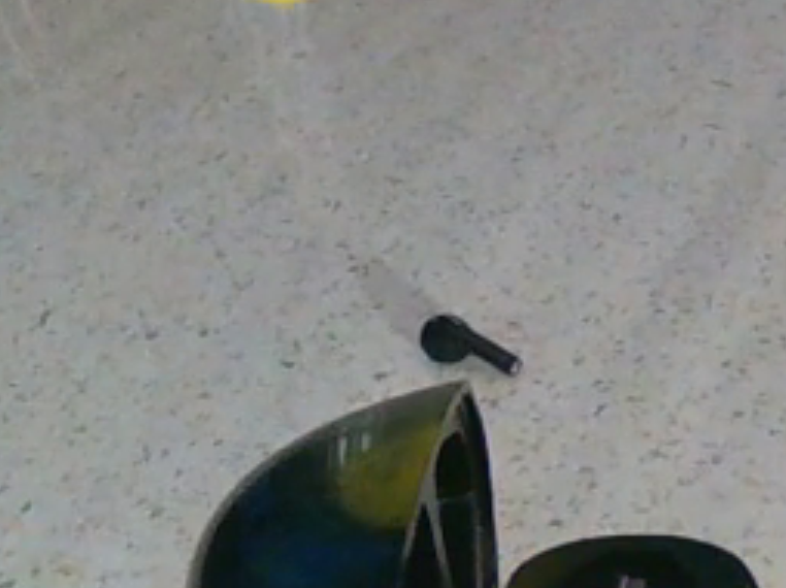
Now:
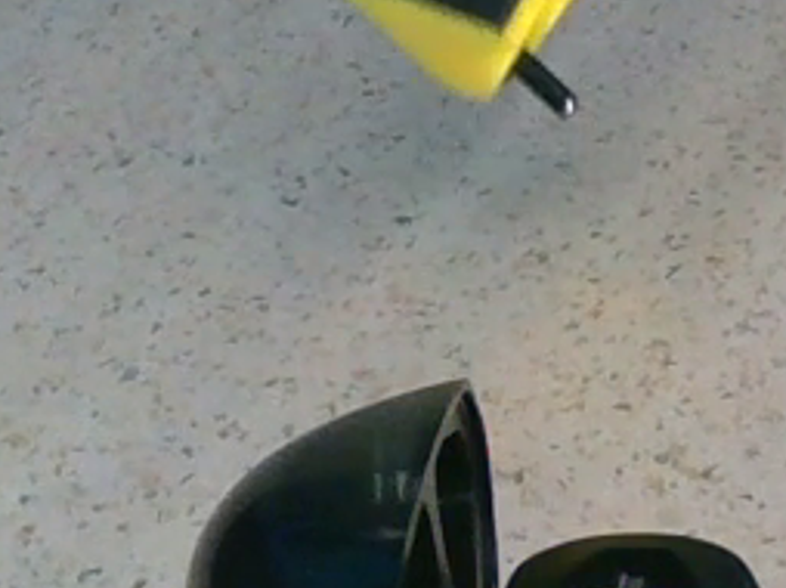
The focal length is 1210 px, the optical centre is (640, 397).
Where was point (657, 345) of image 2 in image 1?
[584, 471]
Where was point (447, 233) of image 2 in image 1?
[416, 385]
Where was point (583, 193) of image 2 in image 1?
[528, 347]
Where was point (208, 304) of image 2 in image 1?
[221, 452]
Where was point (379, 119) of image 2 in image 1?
[362, 290]
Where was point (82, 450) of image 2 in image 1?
[119, 575]
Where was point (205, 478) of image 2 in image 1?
out of view
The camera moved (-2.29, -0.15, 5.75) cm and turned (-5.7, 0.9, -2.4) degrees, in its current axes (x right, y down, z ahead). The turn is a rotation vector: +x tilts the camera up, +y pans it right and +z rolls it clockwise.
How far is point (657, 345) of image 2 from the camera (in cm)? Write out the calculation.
In image 1: (584, 471)
Lens distortion: small
Corrected for the turn = (584, 471) rotated by (5.7, -0.9, 2.4) degrees = (564, 348)
Shift in x = 564 - 657 = -93 px
Pixels from centre = 564 - 640 = -76 px
Depth = (focal length * move right - pixels from centre * move ahead) / shift = (1210 * (-2.29) - (-76) * 5.75) / (-93) = (-2770.9 - (-437)) / (-93) = -2333.9 / (-93) = 25.1 cm
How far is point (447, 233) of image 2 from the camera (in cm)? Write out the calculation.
In image 1: (416, 385)
Lens distortion: small
Corrected for the turn = (416, 385) rotated by (5.7, -0.9, 2.4) degrees = (398, 254)
Shift in x = 398 - 447 = -49 px
Pixels from centre = 398 - 640 = -242 px
Depth = (focal length * move right - pixels from centre * move ahead) / shift = (1210 * (-2.29) - (-242) * 5.75) / (-49) = (-2770.9 - (-1391.5)) / (-49) = -1379.4 / (-49) = 28.2 cm
